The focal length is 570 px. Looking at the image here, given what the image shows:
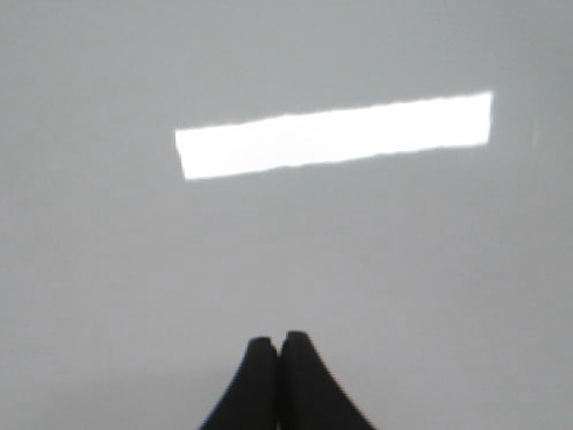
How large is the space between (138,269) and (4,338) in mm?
59

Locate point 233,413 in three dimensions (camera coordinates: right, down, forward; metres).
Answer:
(-0.008, 0.029, 0.084)

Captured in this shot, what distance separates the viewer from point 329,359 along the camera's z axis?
0.23m

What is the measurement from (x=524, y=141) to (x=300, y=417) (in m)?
0.21

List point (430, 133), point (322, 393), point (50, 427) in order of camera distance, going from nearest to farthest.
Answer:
1. point (322, 393)
2. point (50, 427)
3. point (430, 133)

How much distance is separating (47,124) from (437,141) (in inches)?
7.06

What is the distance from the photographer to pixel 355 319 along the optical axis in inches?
9.07

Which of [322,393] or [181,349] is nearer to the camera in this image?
[322,393]

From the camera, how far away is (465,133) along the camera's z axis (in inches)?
10.15

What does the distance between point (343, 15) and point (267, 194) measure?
10.1cm

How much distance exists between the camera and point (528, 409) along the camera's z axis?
8.57 inches

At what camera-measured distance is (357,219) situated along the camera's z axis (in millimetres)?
245

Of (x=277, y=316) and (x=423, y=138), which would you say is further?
(x=423, y=138)

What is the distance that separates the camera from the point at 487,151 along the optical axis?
0.834 feet

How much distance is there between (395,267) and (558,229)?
0.07 m

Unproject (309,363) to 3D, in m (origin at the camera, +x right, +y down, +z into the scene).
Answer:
(0.004, 0.026, 0.099)

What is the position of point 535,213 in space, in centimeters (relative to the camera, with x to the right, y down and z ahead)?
(10.5, -0.1, 24.4)

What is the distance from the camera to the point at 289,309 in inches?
9.14

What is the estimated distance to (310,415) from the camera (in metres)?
0.08

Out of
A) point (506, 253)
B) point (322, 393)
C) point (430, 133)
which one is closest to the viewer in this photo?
point (322, 393)

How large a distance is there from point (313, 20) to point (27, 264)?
0.572ft

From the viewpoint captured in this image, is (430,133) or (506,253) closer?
(506,253)

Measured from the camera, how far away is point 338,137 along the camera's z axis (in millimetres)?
259
